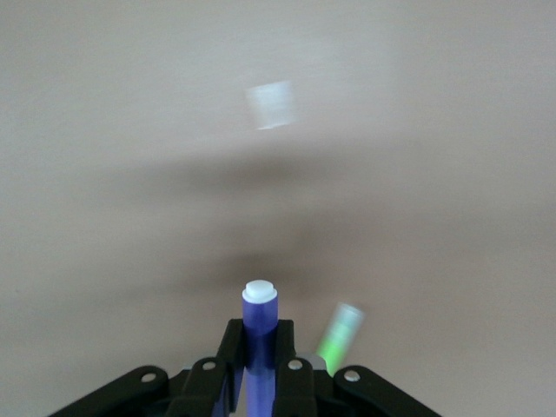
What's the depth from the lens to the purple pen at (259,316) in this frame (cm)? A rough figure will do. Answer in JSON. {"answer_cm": 15}
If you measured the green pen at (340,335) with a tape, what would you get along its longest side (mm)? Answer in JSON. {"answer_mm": 58}
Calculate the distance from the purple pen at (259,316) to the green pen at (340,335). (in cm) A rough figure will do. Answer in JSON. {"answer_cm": 17}
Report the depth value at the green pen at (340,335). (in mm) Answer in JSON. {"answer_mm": 291}
